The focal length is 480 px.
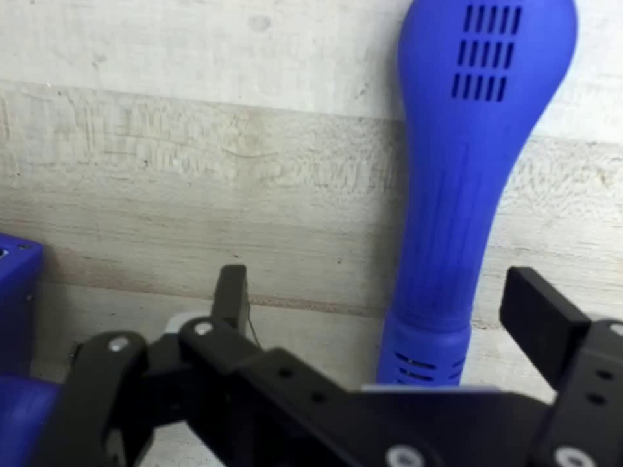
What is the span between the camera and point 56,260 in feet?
0.720

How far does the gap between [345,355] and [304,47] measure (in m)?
0.145

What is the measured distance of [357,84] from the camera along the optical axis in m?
0.190

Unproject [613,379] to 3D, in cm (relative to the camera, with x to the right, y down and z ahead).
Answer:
(5.7, 2.8, 9.3)

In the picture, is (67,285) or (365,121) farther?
(67,285)

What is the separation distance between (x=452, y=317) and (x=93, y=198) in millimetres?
161

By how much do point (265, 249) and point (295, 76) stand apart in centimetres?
7.6

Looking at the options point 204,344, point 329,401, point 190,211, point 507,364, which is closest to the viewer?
point 329,401

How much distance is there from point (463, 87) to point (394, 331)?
99mm

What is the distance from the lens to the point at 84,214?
0.211 m

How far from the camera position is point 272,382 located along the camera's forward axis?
8.8cm

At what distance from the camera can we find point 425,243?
185 millimetres

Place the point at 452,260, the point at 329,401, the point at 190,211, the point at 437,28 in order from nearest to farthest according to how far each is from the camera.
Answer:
the point at 329,401 < the point at 437,28 < the point at 452,260 < the point at 190,211

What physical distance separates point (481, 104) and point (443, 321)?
8.4 centimetres

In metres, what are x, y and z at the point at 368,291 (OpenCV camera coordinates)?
(0.027, 0.027, 0.224)

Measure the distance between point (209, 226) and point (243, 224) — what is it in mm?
16

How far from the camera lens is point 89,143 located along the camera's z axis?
7.83 inches

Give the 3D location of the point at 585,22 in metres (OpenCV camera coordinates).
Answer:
(0.101, -0.078, 0.182)

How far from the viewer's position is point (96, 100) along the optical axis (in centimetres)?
19.2

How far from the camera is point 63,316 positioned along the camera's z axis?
0.230 meters

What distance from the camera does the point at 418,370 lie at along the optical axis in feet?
0.650

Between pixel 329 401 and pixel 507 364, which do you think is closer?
pixel 329 401

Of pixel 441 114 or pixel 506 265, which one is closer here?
pixel 441 114
